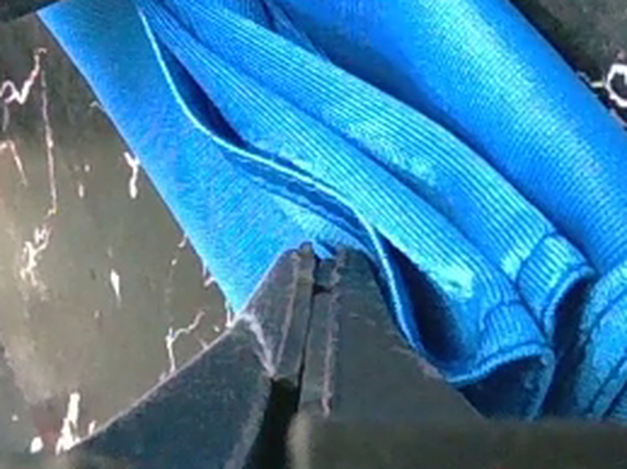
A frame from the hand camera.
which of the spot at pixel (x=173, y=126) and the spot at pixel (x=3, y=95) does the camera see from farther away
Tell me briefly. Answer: My answer is the spot at pixel (x=3, y=95).
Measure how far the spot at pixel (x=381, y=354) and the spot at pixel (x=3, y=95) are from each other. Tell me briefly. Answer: About 224mm.
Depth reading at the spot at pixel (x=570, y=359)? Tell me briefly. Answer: Around 111mm.
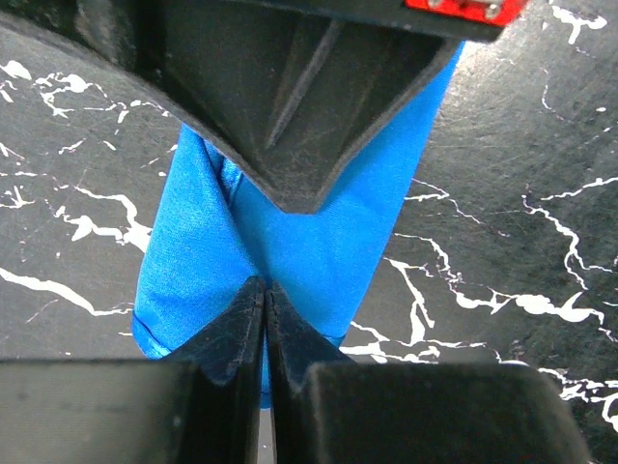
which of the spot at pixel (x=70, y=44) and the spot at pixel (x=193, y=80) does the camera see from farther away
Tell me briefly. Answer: My answer is the spot at pixel (x=193, y=80).
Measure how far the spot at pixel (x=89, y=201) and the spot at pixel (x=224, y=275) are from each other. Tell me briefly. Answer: About 66mm.
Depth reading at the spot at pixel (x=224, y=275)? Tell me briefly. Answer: Around 147mm.
